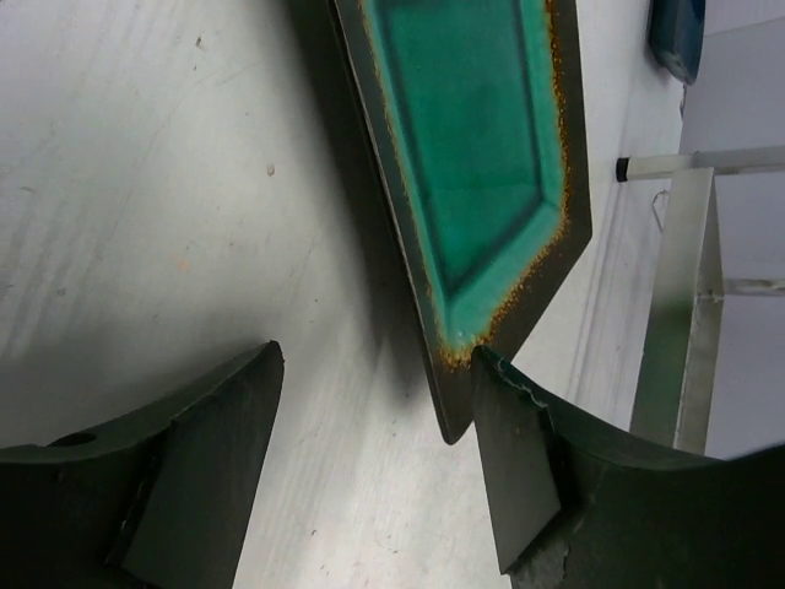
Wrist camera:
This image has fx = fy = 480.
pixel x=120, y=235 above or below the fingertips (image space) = Above.
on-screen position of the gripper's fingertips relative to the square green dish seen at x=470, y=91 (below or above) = Below.
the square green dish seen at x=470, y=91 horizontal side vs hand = Right.
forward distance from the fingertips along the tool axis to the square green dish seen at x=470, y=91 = 0.13 meters.
